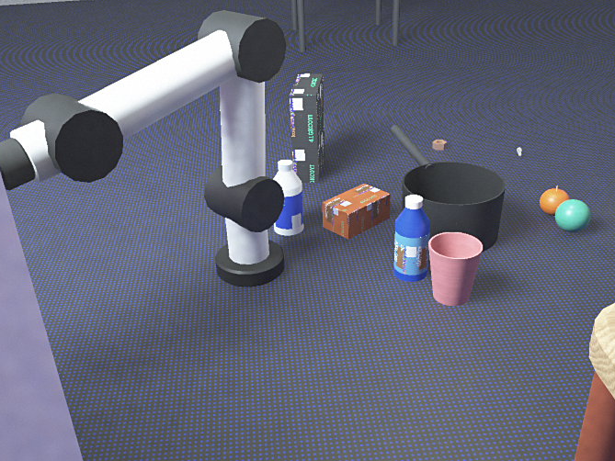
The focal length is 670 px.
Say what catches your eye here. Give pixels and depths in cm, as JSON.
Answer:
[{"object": "box", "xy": [307, 127], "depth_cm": 156.2}, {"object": "bottle", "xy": [412, 241], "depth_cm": 120.5}, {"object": "ball", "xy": [573, 216], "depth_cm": 134.4}]

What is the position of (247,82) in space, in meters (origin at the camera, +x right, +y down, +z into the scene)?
(-0.098, -0.244, 1.097)

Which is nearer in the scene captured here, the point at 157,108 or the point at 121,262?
the point at 157,108

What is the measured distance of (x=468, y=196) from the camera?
1449 mm

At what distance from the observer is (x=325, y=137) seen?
1889 millimetres

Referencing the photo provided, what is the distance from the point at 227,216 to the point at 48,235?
0.491m

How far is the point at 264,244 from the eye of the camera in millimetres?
1252

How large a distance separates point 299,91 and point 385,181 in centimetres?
30.1

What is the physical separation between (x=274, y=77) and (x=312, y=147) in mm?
907

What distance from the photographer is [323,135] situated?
1711 millimetres

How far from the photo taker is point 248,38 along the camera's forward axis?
104.3 cm

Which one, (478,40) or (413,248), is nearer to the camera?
(413,248)

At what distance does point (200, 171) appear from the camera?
5.639ft

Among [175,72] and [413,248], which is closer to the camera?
[175,72]

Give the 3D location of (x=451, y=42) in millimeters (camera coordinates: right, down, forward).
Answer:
(584, -761, 2729)

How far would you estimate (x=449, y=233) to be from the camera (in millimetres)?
1191

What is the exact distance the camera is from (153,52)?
2.794 metres
